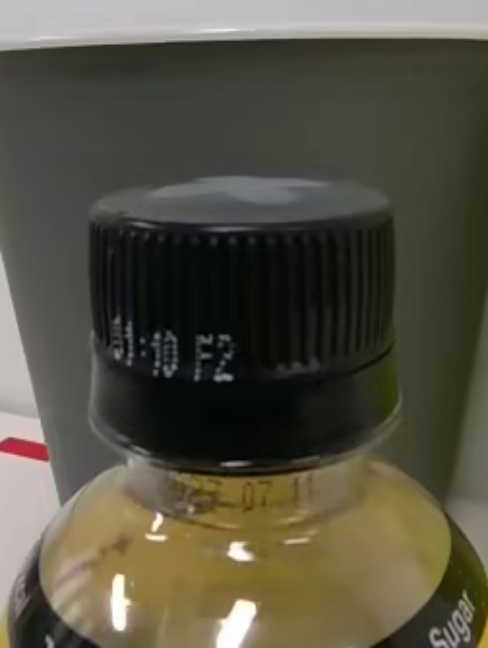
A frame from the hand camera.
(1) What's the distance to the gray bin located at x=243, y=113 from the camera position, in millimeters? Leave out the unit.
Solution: 192
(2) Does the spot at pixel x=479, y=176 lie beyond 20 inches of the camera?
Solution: Nope
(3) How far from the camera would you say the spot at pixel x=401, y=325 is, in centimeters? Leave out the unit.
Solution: 23.1
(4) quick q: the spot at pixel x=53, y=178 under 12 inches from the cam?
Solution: Yep
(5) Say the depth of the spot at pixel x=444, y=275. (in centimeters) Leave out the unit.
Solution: 23.4
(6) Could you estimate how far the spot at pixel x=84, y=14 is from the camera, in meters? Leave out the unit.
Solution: 0.405
